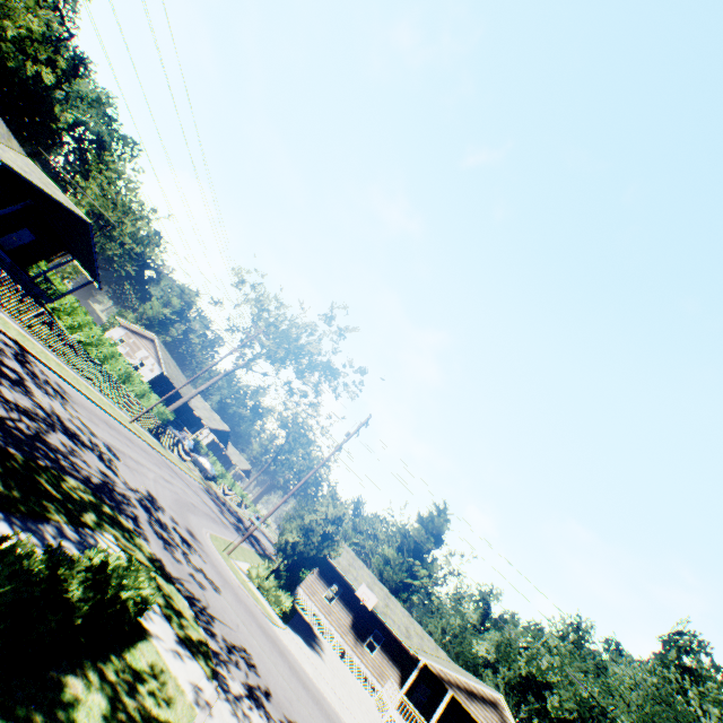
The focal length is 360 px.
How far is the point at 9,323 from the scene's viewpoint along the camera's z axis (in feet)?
53.0

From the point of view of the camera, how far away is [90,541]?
306 inches

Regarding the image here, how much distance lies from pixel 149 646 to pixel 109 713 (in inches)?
77.9

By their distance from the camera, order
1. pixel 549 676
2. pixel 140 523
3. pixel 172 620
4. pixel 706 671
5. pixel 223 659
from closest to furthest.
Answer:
1. pixel 172 620
2. pixel 223 659
3. pixel 140 523
4. pixel 706 671
5. pixel 549 676

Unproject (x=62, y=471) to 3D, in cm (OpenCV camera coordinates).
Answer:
(-761, 281, 921)

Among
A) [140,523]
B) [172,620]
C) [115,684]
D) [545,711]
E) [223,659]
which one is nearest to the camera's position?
[115,684]

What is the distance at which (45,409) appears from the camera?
39.4 feet

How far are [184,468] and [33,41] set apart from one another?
6579cm

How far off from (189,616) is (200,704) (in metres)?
2.92

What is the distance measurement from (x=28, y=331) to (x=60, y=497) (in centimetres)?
1535

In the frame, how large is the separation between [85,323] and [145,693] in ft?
128

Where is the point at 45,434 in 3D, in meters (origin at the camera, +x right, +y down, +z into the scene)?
(-9.06, 2.09, 10.38)

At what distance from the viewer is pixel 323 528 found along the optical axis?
22.1 meters

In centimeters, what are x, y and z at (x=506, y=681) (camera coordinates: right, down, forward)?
(1852, 4086, 4612)

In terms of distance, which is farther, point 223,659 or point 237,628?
point 237,628

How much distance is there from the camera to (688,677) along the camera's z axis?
2606cm

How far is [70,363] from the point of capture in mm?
21547

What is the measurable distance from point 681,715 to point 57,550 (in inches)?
1257

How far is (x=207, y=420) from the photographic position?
177 feet

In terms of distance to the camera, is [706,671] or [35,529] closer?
[35,529]

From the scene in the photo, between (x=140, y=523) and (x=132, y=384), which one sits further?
(x=132, y=384)

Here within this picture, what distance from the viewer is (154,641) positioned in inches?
277

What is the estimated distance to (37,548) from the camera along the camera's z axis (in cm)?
604
